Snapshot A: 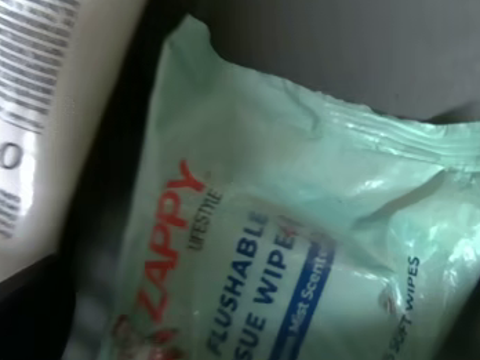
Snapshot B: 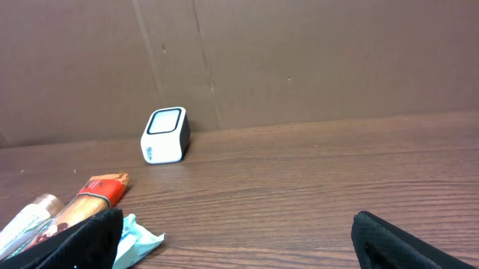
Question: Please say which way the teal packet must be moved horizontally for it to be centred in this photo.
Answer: right

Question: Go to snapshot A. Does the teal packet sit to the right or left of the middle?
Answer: right

